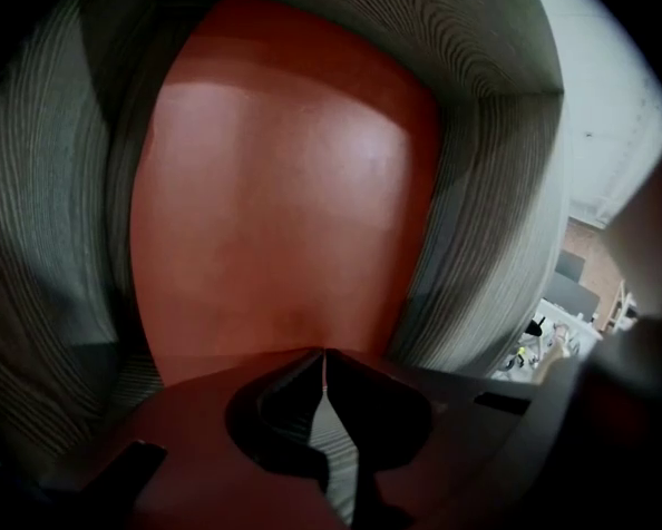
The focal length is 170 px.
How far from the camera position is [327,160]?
71mm

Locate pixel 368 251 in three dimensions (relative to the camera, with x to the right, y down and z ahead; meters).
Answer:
(0.022, -0.008, 0.099)

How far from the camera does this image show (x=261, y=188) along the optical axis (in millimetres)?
63

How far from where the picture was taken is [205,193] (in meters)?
0.05

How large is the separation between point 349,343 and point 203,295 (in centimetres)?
10.1

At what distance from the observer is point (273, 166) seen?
62 mm

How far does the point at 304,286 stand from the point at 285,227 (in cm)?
3.2

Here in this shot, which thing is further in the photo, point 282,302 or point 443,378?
point 282,302

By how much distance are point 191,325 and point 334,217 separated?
91mm

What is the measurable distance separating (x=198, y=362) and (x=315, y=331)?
0.243 ft

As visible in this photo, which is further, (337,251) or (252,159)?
(337,251)

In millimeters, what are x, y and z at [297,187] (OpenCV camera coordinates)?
(-15, -34, 69)

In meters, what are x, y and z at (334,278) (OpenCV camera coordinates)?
(0.002, 0.008, 0.094)

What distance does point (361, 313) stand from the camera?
0.11 m

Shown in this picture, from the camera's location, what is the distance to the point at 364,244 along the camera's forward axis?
9.6 cm

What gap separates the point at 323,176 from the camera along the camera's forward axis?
2.87 inches

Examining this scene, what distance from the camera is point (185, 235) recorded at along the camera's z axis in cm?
5.5

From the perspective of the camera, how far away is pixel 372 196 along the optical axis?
0.09 m

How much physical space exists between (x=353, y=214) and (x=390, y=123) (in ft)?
0.20

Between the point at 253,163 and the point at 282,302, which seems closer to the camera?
the point at 253,163

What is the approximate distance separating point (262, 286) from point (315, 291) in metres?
0.03
